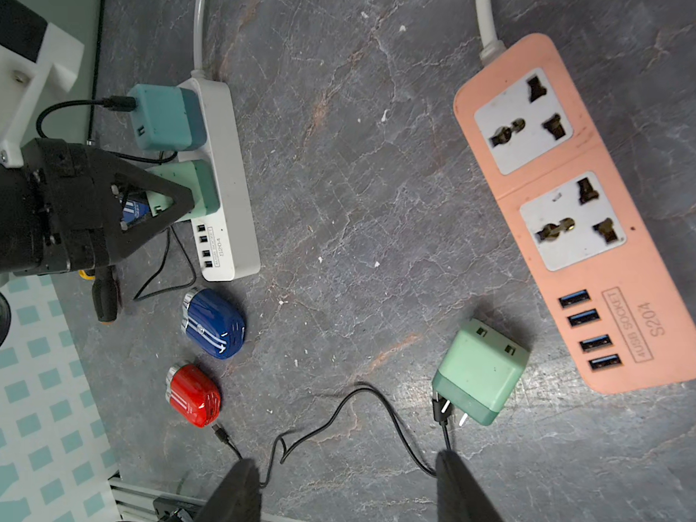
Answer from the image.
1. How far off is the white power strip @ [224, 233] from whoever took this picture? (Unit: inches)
12.9
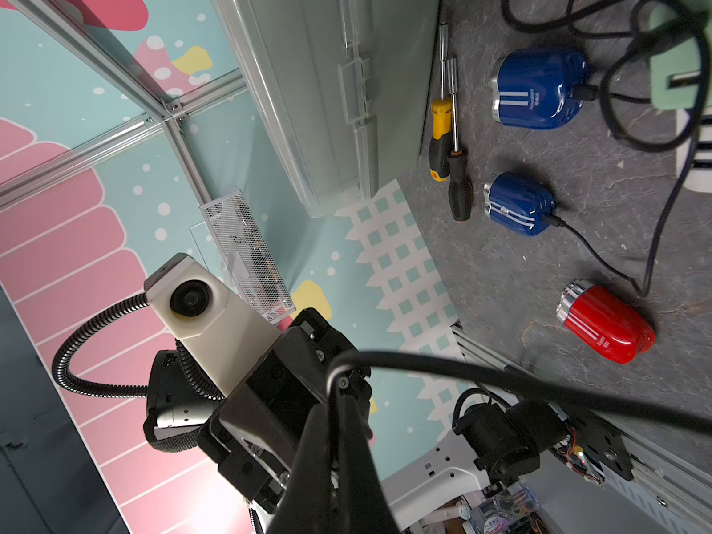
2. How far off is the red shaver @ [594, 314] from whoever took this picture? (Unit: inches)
10.8
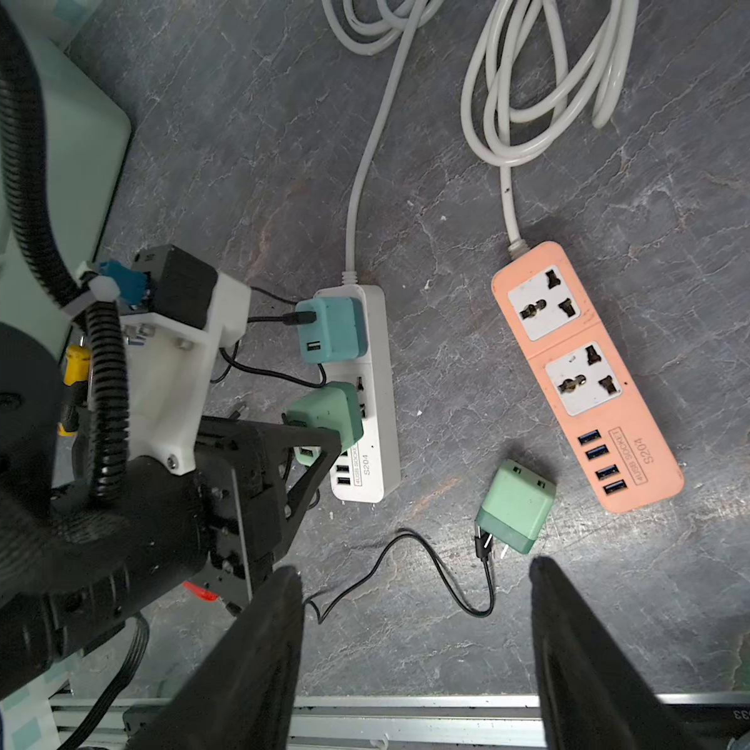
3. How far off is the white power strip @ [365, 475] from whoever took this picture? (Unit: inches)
13.0
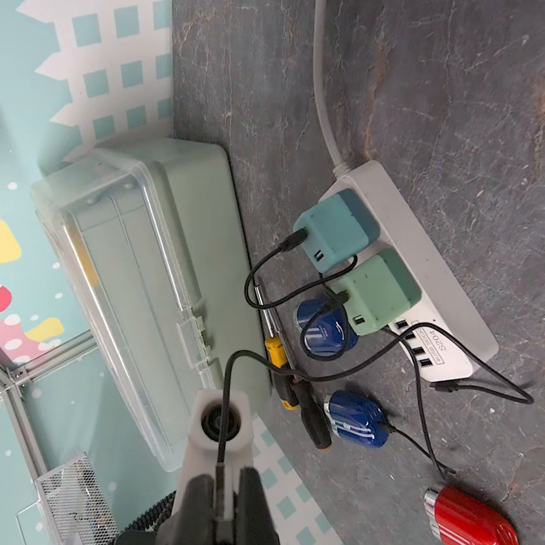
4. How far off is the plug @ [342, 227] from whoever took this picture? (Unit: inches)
10.3
